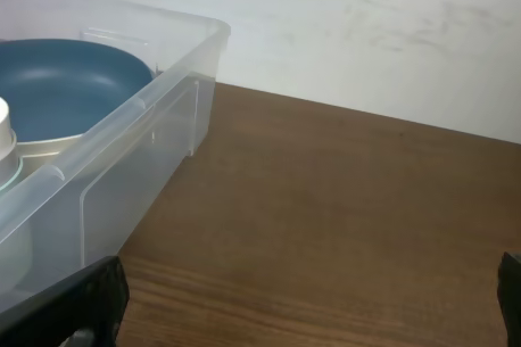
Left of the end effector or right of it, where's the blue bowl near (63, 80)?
left

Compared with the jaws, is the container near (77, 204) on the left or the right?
left

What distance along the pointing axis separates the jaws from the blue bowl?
around 34.4 cm

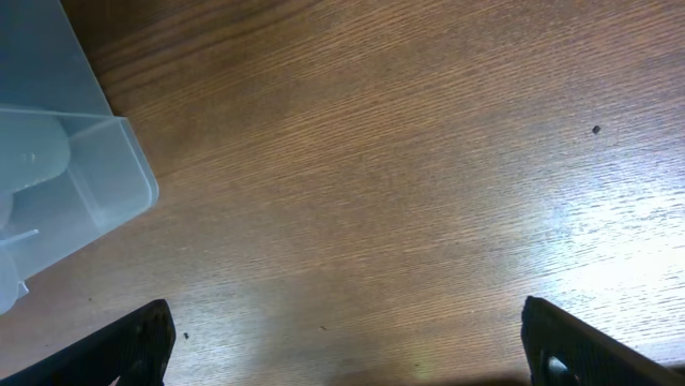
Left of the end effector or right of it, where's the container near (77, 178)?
left

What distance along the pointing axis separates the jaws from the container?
around 19.9 cm

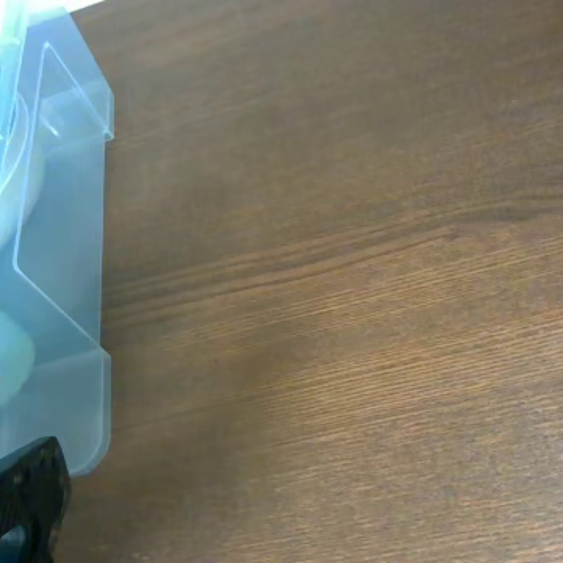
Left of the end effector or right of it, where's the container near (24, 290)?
left

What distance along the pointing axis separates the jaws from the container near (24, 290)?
around 16.1 cm

